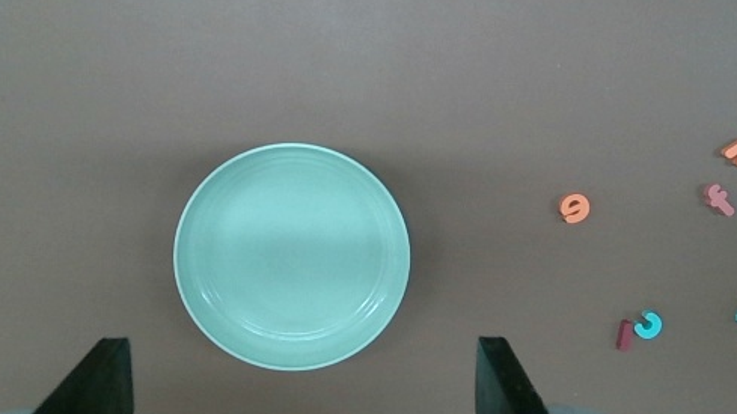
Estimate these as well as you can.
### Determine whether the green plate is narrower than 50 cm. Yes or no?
Yes.

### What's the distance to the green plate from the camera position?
51.3 cm.

